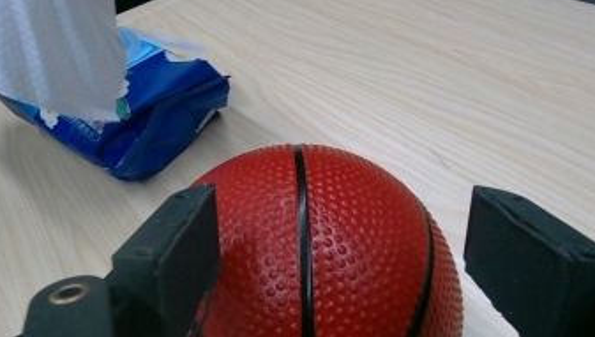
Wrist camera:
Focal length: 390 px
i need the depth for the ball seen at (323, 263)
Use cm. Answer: 8.7
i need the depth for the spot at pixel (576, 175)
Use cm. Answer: 25.9
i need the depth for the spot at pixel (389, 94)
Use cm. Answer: 34.2
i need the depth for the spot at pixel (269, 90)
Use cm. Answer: 36.4
